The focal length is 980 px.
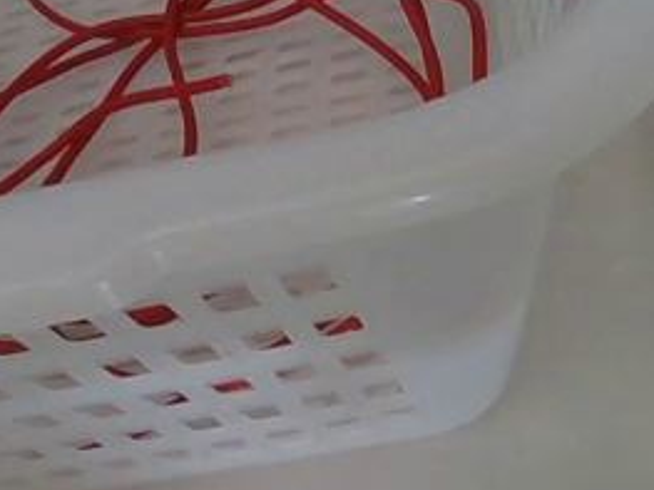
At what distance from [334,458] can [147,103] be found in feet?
0.418

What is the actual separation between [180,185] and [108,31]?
216 mm

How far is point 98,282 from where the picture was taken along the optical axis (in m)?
0.095

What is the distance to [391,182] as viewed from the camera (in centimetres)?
9.1

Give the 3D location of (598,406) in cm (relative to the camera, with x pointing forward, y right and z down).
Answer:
(18.6, 5.3, 3.2)

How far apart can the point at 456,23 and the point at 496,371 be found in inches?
4.93

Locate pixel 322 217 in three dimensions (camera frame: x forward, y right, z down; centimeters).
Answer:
(9.2, 0.0, -0.2)

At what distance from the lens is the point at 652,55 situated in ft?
0.301

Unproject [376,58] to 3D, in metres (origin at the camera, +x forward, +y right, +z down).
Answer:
(0.270, 0.014, -0.051)

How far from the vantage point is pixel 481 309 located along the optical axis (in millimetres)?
142

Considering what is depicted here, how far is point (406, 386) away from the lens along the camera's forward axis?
162mm

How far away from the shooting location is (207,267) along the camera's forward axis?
0.094m

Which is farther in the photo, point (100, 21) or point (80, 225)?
point (100, 21)

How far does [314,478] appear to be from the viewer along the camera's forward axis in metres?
0.194

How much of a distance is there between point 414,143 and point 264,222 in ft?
0.052

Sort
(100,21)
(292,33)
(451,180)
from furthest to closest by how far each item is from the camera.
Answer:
(100,21) > (292,33) > (451,180)

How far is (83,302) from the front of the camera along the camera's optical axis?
3.77 inches

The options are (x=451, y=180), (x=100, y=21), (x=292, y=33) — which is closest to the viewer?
(x=451, y=180)

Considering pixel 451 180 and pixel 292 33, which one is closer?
pixel 451 180

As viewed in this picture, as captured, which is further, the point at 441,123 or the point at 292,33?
the point at 292,33

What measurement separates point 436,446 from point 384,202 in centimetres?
11.1

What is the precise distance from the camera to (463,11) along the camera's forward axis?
0.263m
